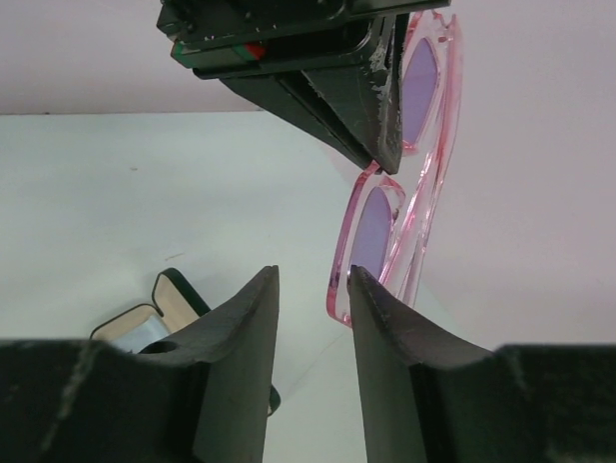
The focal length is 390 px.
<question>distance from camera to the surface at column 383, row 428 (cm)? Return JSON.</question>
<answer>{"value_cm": 7.7}</answer>
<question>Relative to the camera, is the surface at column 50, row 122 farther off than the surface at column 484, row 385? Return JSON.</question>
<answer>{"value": true}</answer>
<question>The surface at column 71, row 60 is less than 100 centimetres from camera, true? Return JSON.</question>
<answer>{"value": true}</answer>
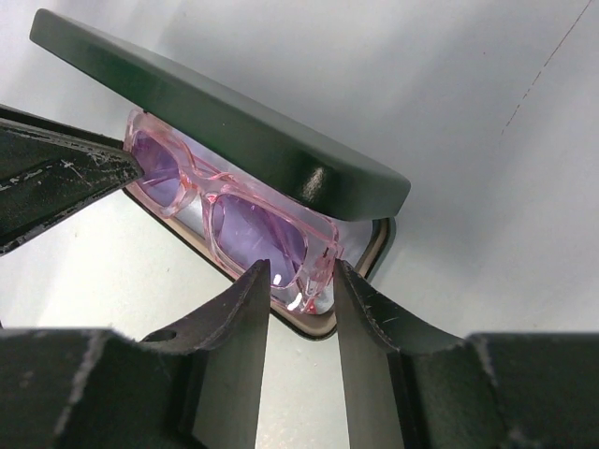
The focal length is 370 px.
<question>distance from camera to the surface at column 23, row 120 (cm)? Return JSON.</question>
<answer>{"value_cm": 18.7}</answer>
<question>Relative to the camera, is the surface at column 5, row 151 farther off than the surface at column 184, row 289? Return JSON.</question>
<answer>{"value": false}</answer>
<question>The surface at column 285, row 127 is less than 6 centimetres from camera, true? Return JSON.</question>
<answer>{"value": false}</answer>
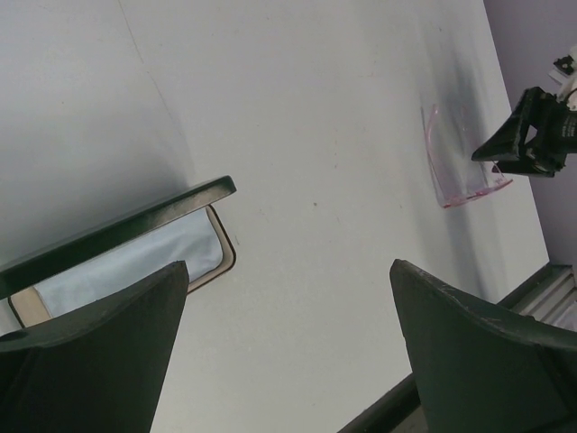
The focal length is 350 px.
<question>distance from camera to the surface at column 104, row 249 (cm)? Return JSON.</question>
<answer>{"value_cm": 21.2}</answer>
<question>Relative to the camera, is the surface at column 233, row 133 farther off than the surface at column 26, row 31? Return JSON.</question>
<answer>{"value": true}</answer>
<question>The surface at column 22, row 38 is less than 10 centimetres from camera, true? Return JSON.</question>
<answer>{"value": false}</answer>
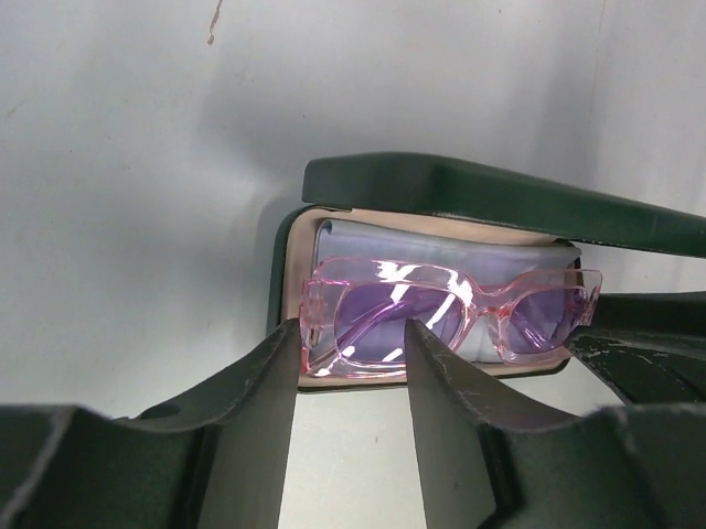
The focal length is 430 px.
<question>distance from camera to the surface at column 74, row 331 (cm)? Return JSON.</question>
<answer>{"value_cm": 13.4}</answer>
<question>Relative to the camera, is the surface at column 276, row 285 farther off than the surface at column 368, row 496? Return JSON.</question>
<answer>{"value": false}</answer>
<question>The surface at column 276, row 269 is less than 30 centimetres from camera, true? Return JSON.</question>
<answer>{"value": true}</answer>
